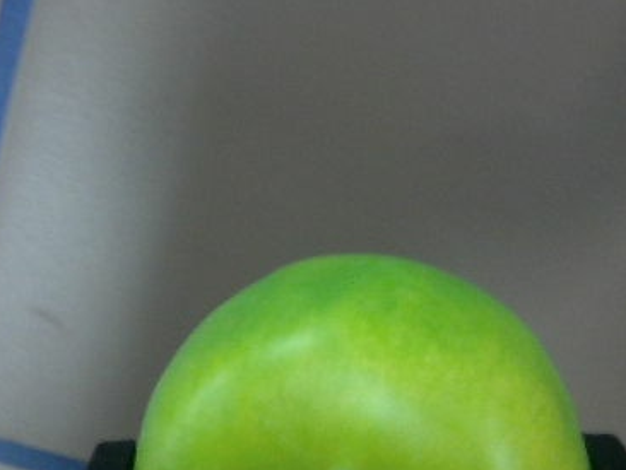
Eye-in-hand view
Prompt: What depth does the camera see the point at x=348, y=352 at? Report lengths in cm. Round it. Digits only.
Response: 13

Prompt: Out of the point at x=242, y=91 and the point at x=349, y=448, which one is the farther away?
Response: point at x=242, y=91

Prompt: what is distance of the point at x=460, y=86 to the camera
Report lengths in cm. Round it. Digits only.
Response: 24

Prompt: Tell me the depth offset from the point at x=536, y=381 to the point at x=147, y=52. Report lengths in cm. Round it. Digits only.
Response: 10

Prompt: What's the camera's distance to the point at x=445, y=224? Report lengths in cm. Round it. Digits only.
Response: 25

